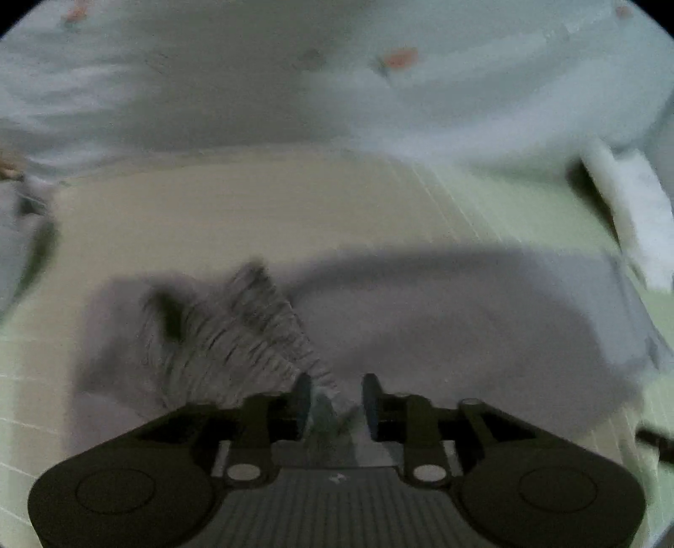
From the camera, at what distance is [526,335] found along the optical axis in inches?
11.11

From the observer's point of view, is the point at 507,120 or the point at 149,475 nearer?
the point at 149,475

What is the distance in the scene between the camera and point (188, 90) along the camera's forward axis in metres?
0.31

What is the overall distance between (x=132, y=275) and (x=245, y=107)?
26.1 cm

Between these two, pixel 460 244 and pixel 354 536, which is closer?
pixel 354 536

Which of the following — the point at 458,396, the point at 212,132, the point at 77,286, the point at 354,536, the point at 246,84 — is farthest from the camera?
the point at 212,132

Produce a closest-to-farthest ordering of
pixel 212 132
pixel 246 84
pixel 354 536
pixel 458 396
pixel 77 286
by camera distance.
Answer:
pixel 354 536, pixel 458 396, pixel 77 286, pixel 246 84, pixel 212 132

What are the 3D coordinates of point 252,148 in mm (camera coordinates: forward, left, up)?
(412, 123, 229)

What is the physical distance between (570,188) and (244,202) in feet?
2.32

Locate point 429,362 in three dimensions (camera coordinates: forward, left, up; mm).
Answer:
(250, -77, -49)

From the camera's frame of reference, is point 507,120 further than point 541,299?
Yes

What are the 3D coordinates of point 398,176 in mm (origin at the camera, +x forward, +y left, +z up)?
(444, -95, 194)

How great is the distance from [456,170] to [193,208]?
0.41m

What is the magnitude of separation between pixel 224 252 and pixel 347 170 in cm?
23.3

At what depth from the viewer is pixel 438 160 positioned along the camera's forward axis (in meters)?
0.45

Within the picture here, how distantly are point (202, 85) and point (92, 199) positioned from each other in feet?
0.81

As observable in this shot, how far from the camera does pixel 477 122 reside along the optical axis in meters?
0.40

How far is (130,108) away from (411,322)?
0.46 metres

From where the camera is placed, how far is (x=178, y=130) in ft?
1.19

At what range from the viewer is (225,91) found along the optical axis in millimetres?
321

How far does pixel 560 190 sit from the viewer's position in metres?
0.55

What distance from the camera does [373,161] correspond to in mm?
449

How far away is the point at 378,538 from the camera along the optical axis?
4.1cm
